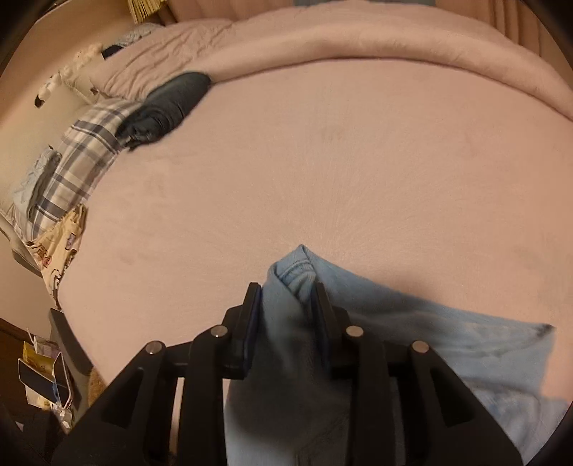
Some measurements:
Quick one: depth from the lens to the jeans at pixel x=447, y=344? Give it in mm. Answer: 87
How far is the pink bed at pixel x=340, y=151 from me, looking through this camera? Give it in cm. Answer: 20.7
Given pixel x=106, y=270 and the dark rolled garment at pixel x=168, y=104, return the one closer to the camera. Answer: pixel x=106, y=270
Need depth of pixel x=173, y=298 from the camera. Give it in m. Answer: 0.179
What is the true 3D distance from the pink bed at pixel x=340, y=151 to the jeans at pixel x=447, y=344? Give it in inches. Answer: 7.6
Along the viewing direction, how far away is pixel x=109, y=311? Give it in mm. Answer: 199
